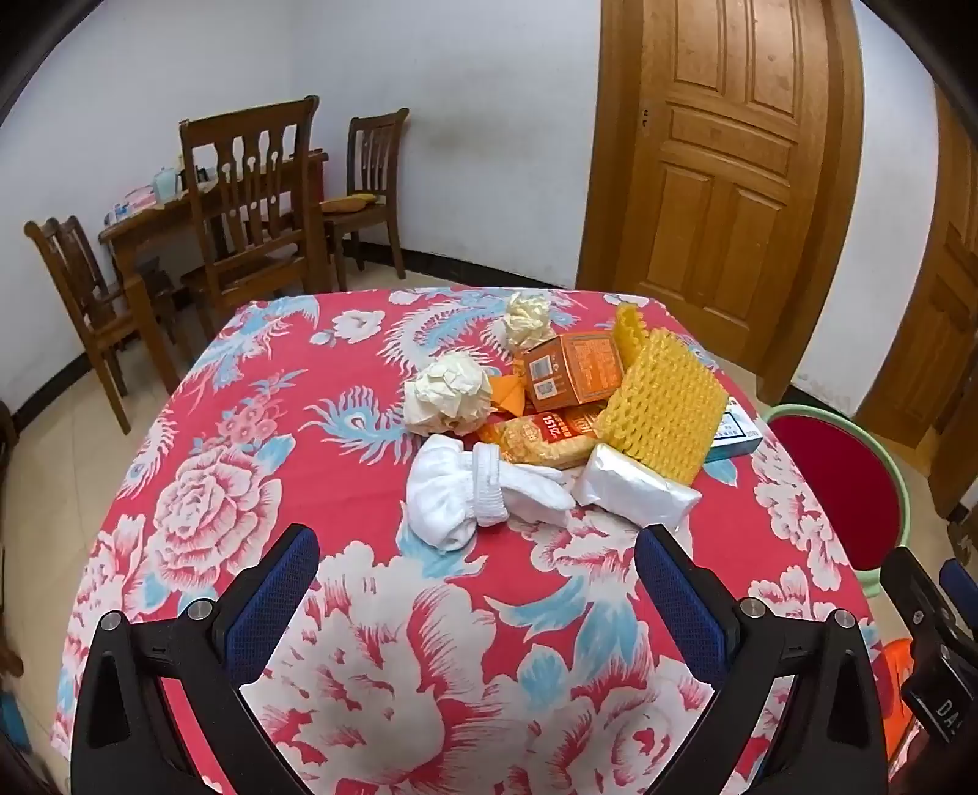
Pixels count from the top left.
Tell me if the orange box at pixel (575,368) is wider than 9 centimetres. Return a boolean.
False
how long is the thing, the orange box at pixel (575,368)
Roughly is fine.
7 centimetres
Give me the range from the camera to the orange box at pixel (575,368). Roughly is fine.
23 centimetres
